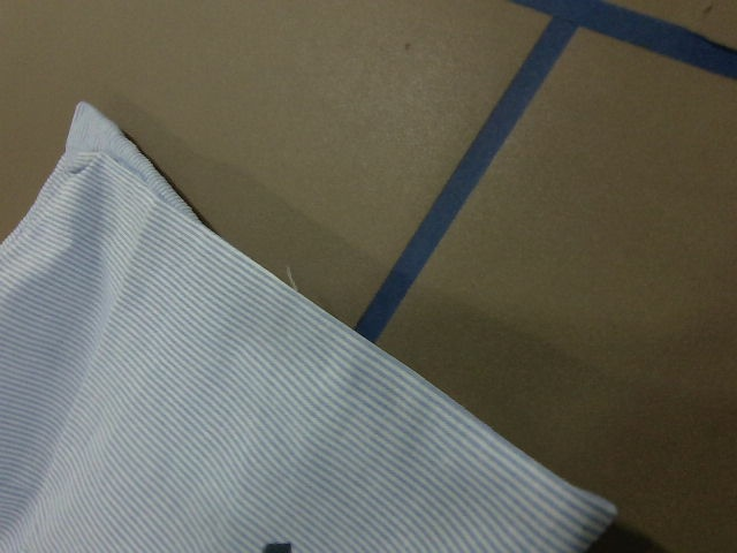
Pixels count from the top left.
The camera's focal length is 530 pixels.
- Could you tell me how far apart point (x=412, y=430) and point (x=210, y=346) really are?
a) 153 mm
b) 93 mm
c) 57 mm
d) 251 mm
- b) 93 mm
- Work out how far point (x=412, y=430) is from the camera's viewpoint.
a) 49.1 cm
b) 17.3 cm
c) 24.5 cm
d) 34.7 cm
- b) 17.3 cm
